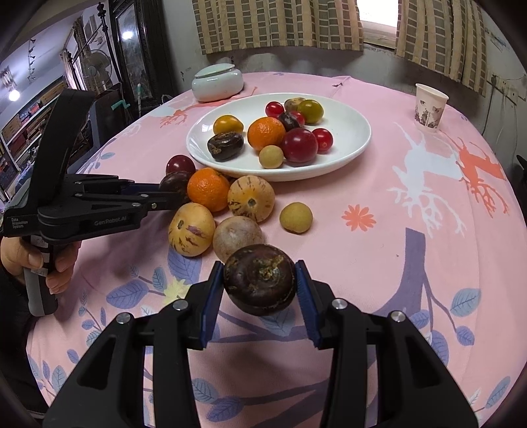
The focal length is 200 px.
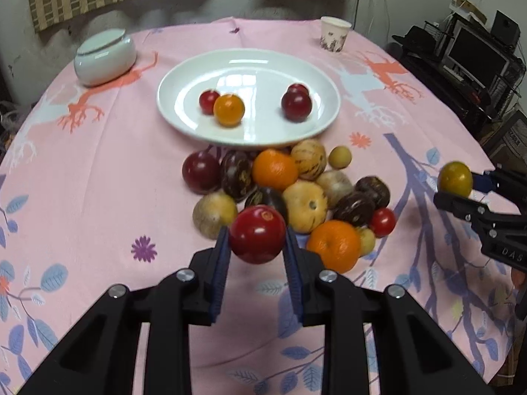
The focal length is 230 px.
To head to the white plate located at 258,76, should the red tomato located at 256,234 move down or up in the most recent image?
up
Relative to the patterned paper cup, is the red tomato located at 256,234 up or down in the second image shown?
down
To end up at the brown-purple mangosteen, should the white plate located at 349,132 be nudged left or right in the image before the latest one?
left
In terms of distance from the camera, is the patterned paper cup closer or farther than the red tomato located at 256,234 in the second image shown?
farther
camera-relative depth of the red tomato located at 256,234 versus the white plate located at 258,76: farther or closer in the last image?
closer
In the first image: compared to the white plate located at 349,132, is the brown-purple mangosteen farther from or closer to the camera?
closer
